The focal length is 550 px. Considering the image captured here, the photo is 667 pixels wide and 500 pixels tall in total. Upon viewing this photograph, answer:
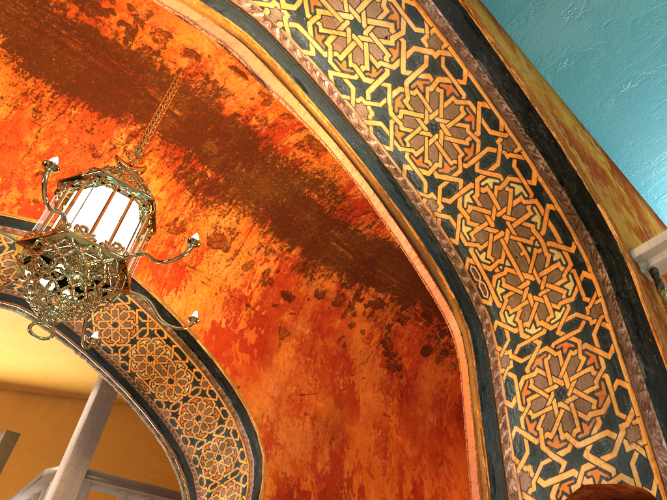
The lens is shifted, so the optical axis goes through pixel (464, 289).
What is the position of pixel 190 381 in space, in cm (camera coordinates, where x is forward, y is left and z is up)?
(464, 230, -77)

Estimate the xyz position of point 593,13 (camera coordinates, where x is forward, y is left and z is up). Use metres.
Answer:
(3.32, -0.72, 1.66)

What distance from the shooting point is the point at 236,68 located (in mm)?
4023

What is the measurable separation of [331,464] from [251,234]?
7.14 feet

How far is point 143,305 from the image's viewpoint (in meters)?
4.42

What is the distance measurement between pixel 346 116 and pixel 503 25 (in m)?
1.08

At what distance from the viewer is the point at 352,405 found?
5370 mm

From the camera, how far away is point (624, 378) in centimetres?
257

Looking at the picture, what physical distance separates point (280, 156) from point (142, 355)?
203 cm

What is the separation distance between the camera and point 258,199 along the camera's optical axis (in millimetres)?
4912

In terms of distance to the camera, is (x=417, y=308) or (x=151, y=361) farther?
(x=417, y=308)

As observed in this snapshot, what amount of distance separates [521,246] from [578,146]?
68cm

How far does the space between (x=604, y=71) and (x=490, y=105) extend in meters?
0.97

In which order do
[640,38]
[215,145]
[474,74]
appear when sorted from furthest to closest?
1. [215,145]
2. [640,38]
3. [474,74]

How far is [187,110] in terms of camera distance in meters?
4.36

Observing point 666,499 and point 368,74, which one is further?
point 368,74

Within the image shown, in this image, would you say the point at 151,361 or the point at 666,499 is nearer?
the point at 666,499

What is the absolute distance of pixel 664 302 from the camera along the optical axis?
9.01 ft

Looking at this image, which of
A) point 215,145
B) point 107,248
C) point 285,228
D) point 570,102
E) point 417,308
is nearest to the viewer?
point 107,248

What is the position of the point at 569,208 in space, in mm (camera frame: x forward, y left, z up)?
(3121, -568, 460)

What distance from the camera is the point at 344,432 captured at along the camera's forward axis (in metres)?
5.13

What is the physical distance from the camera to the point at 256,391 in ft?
15.1

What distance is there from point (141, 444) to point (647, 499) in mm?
12936
